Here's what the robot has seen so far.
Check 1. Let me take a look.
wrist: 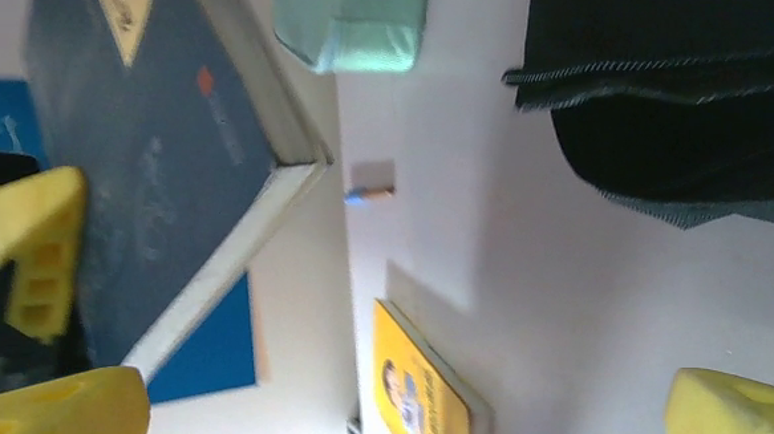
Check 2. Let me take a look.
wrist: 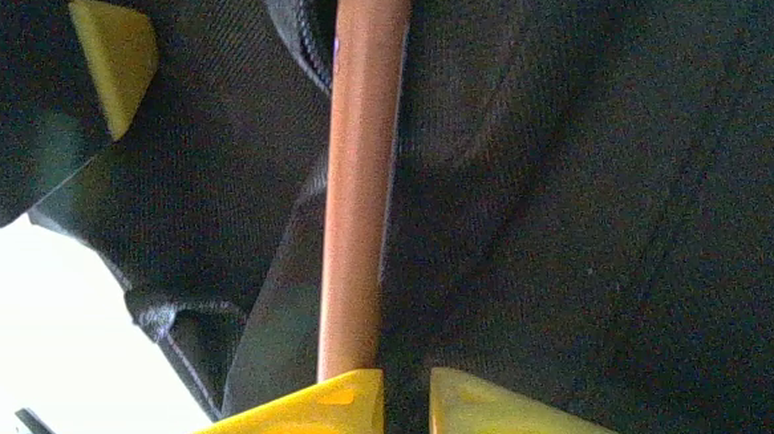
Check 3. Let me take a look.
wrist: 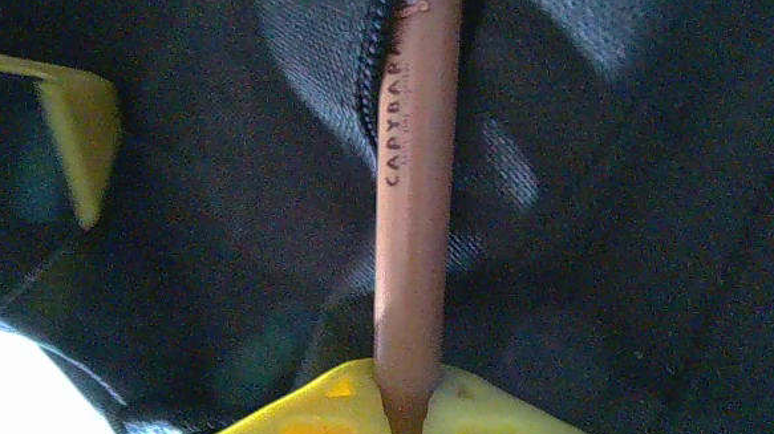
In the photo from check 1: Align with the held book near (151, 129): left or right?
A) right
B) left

B) left

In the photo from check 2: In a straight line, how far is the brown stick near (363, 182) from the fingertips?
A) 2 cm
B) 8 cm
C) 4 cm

C) 4 cm

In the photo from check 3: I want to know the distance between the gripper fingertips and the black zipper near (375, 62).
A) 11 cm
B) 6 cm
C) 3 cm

B) 6 cm

